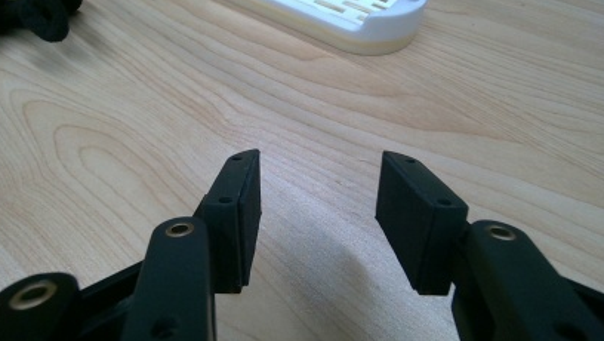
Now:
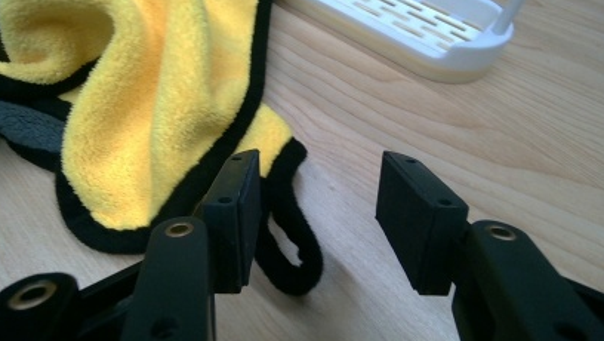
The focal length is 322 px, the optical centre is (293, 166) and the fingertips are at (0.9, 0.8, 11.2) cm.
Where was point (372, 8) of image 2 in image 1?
out of view
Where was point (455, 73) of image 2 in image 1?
[376, 44]
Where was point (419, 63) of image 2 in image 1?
[341, 38]
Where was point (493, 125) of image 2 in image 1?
[415, 91]
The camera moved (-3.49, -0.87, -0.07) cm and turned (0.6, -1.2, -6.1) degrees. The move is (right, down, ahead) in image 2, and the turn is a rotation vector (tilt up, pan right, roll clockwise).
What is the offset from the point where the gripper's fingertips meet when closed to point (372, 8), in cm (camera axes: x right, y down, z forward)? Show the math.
Same point in image 1: out of view, so can't triangulate
Depth ≈ 21.5 cm
Right of the camera ≈ 5.3 cm
Down from the camera ≈ -10.7 cm
Offset = (right, down, depth) - fingertips = (5.3, -10.7, 21.5) - (0.9, 0.8, 11.2) = (4.4, -11.5, 10.3) cm
Would the fingertips close on that exact spot? no
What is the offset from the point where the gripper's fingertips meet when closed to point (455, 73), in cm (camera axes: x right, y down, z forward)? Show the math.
Same point in image 1: (376, 44)
Lens distortion: small
With the camera's turn undone = (376, 44) rotated by (-0.6, 1.2, 6.1) degrees = (395, 57)
Parallax in x = 395 - 455 = -60 px
Pixels from centre = 395 - 293 = 102 px
Depth = (focal length * move right - pixels from centre * move ahead) / parallax = (322 * (-3.49) - 102 * (-0.07)) / (-60) = (-1123.78 - (-7.14)) / (-60) = -1116.64 / (-60) = 18.6 cm
Right of the camera = (x - centre x) * depth / focal length = (455 - 293) * 18.6 / 322 = 9.4 cm
Down from the camera = (y - centre y) * depth / focal length = (73 - 166) * 18.6 / 322 = -5.4 cm
Offset = (right, down, depth) - fingertips = (9.4, -5.4, 18.6) - (0.9, 0.8, 11.2) = (8.5, -6.2, 7.4) cm
Would the fingertips close on that exact spot? no
